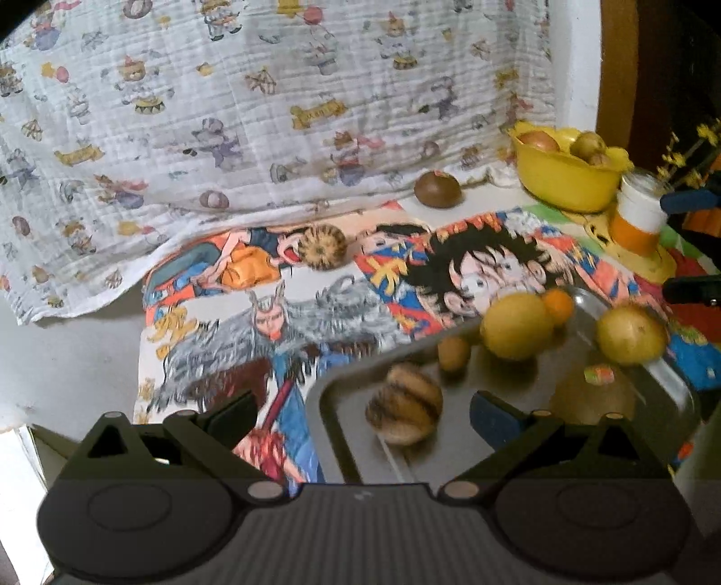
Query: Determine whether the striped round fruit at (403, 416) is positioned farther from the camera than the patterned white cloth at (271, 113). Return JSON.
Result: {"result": false}
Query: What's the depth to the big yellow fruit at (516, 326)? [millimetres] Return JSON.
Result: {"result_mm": 234}
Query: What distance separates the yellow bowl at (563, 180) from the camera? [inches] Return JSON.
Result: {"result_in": 15.0}
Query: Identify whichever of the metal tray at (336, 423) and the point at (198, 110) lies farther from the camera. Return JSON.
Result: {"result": "point at (198, 110)"}
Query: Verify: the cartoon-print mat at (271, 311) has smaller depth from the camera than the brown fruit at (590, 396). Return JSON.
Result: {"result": false}
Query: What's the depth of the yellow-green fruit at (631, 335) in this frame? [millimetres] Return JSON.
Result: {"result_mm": 205}
